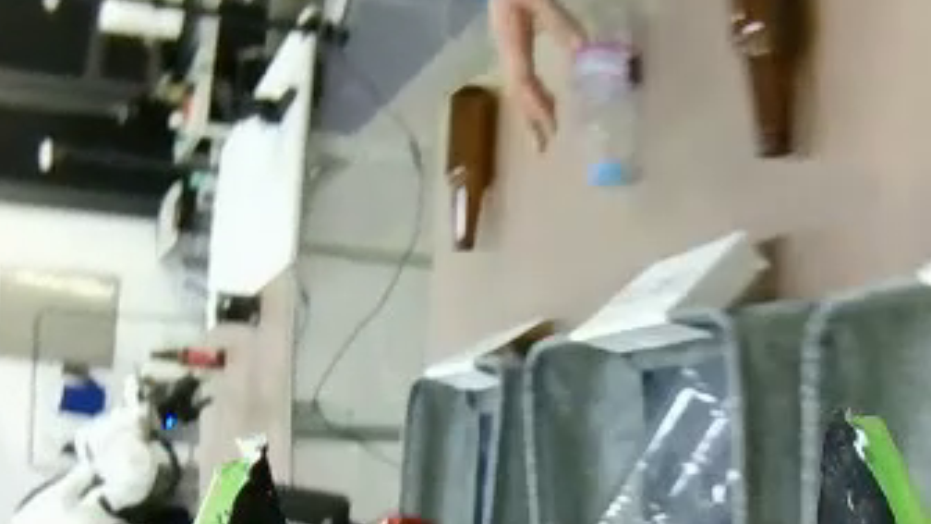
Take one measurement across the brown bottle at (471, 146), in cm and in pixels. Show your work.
Actual size ≈ 19.1 cm
Opposite edges: (467, 248), (474, 87)
Apparent size = √((474 − 467)² + (248 − 87)²) = 161 px
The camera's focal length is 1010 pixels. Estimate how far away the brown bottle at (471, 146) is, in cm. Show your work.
Distance from the camera = focal length × actual size ÷ apparent size = 1010 × 19.1 ÷ 161 = 119.8 cm
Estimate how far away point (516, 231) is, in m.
1.109
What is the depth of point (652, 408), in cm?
81.5
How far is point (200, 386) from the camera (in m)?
2.437
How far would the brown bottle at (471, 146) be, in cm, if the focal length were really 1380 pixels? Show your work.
Distance from the camera = focal length × actual size ÷ apparent size = 1380 × 19.1 ÷ 161 = 163.7 cm
